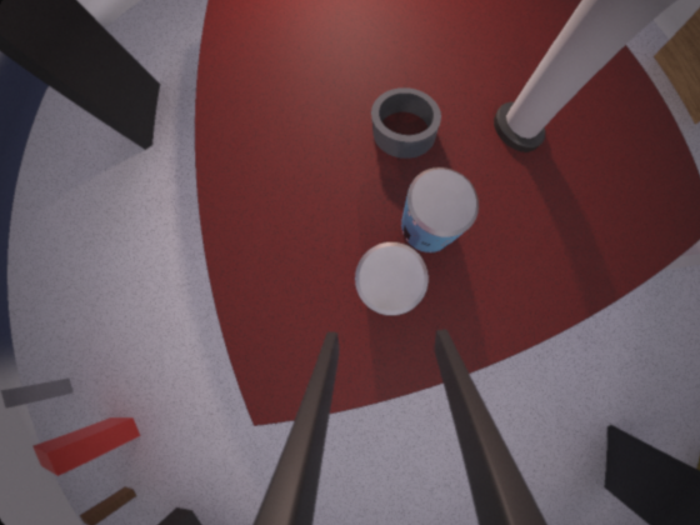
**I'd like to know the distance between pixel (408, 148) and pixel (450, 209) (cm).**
14

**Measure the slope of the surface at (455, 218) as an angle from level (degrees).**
0

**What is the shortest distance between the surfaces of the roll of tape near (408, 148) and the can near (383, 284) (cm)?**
15

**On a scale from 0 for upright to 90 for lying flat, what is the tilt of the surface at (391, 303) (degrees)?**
90

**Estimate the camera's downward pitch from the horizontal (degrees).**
81

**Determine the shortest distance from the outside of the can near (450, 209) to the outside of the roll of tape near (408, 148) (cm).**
7

